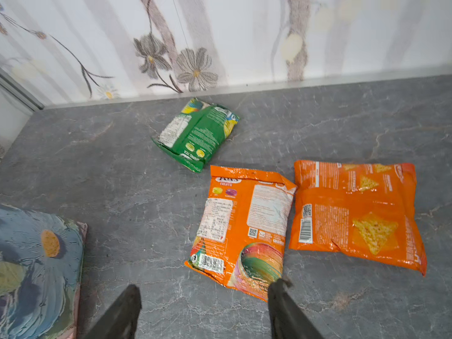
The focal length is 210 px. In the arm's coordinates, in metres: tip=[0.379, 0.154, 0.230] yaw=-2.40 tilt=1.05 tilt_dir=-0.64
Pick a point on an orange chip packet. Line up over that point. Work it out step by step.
Orange chip packet: at (359, 211)
Where the gripper would land: (252, 307)
Error right in the picture ≈ 0.146 m
Error up in the picture ≈ 0.094 m
Picture right, in the arm's axes = (cos(yaw), sin(yaw)) = (cos(-2.40), sin(-2.40)) = (-0.737, -0.675)
Picture up, in the arm's axes = (-sin(yaw), cos(yaw)) = (0.675, -0.737)
Move = error right × picture right + error up × picture up = 0.146 × (-0.737, -0.675) + 0.094 × (0.675, -0.737) = (-0.044, -0.168) m
New position = tip + move = (0.379, 0.154) + (-0.044, -0.168) = (0.335, -0.014) m
Distance to move = √((-0.044)² + (-0.168)²) = 0.174 m
Lined up already (within 0.02 m)? 0.174 ≥ 0.02, so no
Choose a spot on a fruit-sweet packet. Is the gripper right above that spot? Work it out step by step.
Fruit-sweet packet: at (247, 230)
Where the gripper would land: (252, 307)
Error right in the picture ≈ 0.008 m, ignoring height (the point only appears left of the landing spot because of the viewpoint)
Error up in the picture ≈ 0.087 m
Picture right, in the arm's axes = (cos(yaw), sin(yaw)) = (cos(-2.40), sin(-2.40)) = (-0.737, -0.675)
Picture up, in the arm's axes = (-sin(yaw), cos(yaw)) = (0.675, -0.737)
Move = error right × picture right + error up × picture up = 0.008 × (-0.737, -0.675) + 0.087 × (0.675, -0.737) = (0.053, -0.070) m
New position = tip + move = (0.379, 0.154) + (0.053, -0.070) = (0.432, 0.084) m
Distance to move = √(0.053² + (-0.070)²) = 0.088 m
Lined up (within 0.02 m)? 0.088 ≥ 0.02, so no
